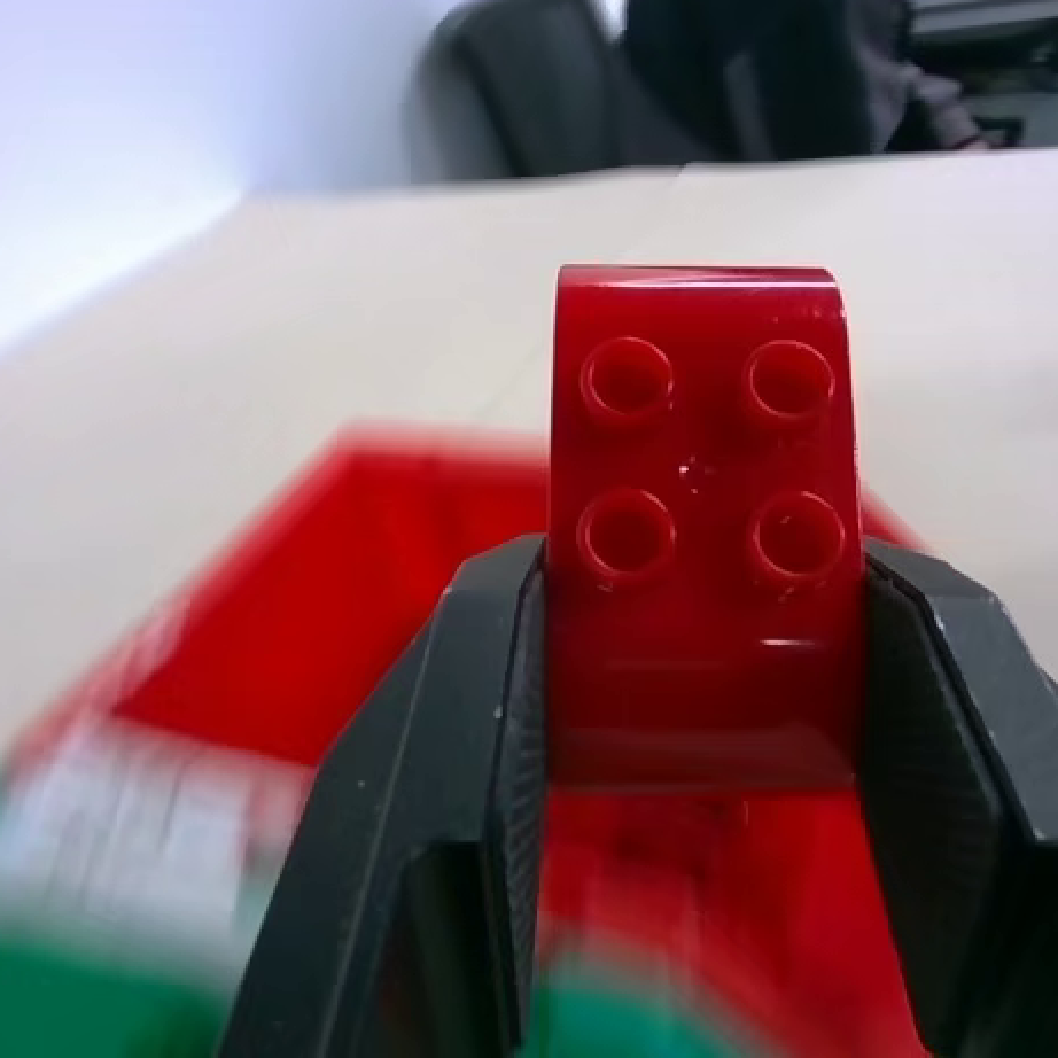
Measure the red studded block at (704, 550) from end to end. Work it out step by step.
Actual size ≈ 5.3 cm
Edge pixels: (704, 269), (704, 790)
Size in the image = 790 − 269 = 521 px
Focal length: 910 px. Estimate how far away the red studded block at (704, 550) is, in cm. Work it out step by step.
Distance = focal length × actual size / size in the image = 910 × 5.3 / 521 = 9.3 cm
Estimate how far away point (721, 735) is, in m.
0.087
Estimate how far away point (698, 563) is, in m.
0.088
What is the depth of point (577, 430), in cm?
9.1
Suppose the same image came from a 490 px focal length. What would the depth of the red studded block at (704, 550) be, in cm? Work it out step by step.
Distance = focal length × actual size / size in the image = 490 × 5.3 / 521 = 5.0 cm
